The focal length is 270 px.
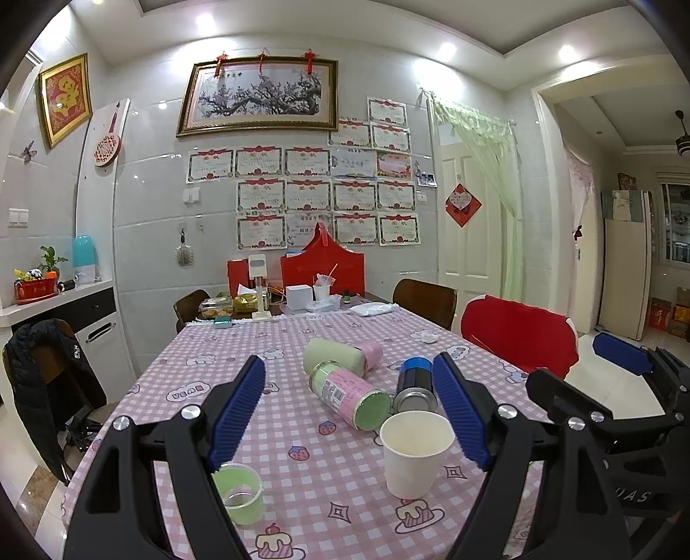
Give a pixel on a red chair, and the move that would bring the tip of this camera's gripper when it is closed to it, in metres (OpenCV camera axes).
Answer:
(518, 334), offset (0.510, 0.104, 0.537)

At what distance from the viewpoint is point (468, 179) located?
214.2cm

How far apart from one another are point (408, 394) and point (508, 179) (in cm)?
217.8

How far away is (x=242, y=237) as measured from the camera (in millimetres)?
1327

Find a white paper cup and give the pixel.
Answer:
(415, 452)

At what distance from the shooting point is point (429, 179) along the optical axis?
62.25 inches

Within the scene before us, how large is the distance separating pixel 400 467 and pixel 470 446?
171mm

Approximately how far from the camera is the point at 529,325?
0.632 meters

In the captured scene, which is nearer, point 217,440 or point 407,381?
point 217,440

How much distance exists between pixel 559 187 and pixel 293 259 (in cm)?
203.3

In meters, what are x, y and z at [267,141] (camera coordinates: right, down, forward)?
(-0.444, -0.819, 1.274)

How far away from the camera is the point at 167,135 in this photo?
1086 mm

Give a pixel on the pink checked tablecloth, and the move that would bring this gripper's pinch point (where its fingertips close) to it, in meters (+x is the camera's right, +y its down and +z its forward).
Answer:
(337,483), offset (-0.011, 0.189, 0.114)

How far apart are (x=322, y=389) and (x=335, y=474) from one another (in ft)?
0.470

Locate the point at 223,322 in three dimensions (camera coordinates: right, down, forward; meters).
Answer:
(-0.411, 0.116, 0.811)

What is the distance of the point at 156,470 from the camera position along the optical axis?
0.212m

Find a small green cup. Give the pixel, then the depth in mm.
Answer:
(239, 493), 210 mm

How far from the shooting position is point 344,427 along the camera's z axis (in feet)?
1.154

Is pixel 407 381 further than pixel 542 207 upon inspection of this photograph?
No

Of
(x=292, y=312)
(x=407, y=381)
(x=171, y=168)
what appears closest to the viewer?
(x=407, y=381)

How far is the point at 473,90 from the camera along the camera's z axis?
1.589 m
